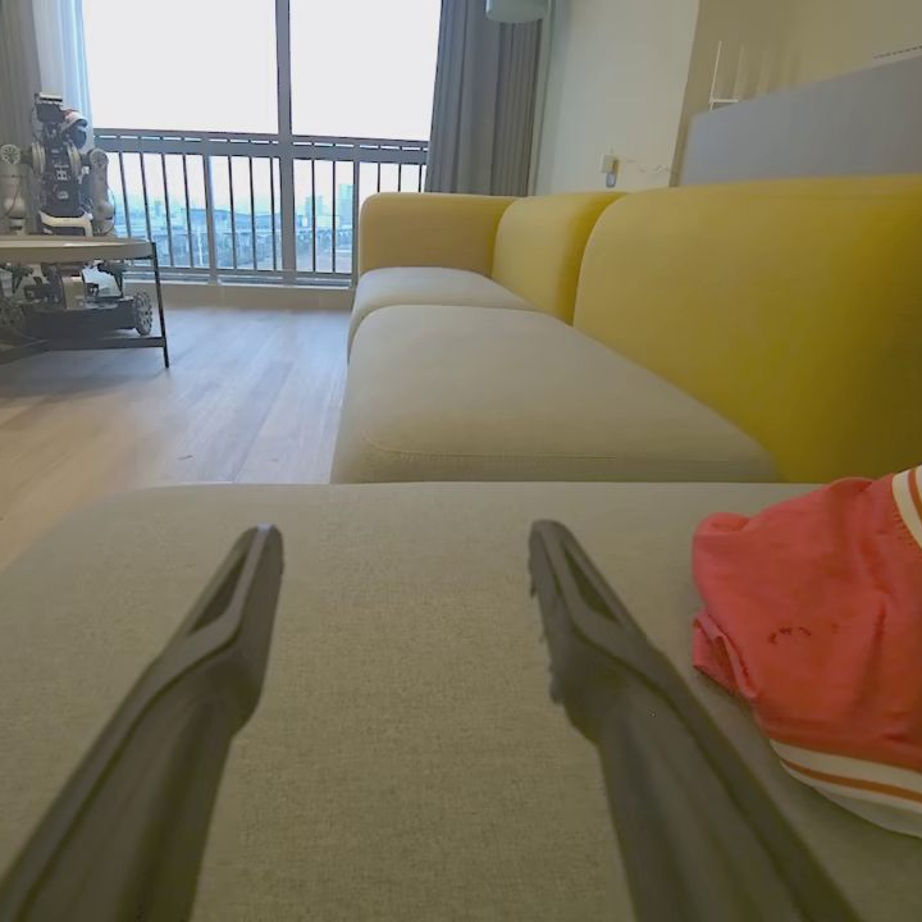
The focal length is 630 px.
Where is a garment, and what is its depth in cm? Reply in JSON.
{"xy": [853, 631], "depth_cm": 27.9}
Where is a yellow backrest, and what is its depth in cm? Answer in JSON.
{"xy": [876, 311], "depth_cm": 69.4}
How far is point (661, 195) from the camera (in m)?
1.343
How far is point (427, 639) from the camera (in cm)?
34.5
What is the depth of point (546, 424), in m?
0.790
